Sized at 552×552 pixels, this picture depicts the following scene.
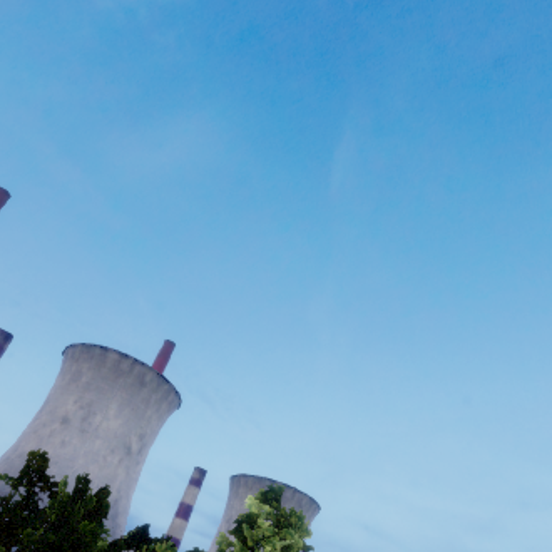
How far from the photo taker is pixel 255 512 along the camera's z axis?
2262 centimetres

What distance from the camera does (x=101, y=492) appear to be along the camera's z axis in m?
17.0

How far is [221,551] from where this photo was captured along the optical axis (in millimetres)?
20922

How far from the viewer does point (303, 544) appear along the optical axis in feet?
70.9

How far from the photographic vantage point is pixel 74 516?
51.9ft

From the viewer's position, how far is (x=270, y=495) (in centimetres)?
2265

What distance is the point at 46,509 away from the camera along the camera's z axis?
17.8 m
